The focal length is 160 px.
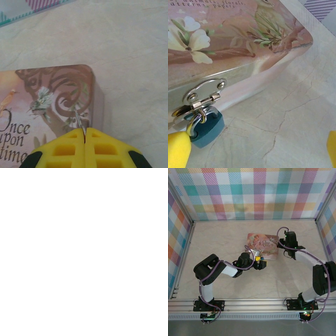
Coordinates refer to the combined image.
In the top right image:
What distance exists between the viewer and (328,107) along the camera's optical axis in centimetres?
25.0

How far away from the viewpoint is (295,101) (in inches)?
8.60

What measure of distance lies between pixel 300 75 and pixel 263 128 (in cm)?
13.2

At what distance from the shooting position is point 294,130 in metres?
0.189

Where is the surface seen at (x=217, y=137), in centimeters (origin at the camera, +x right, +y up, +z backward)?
(-3.0, -4.7, -14.2)

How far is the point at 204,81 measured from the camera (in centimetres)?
7.3

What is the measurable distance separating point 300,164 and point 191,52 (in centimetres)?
15.7

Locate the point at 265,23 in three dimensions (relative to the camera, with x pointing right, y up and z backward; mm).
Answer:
(10, 46, -118)

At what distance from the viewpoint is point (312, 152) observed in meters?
0.183

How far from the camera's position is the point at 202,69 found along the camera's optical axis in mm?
72

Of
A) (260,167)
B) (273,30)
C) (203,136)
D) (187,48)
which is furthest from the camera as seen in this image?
(260,167)

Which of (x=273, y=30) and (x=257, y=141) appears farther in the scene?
(x=257, y=141)

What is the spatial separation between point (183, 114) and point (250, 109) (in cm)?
9.7

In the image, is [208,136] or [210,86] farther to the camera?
[208,136]

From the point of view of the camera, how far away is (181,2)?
91mm

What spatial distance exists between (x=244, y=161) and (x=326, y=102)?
6.92 inches

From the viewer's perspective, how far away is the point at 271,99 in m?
0.198
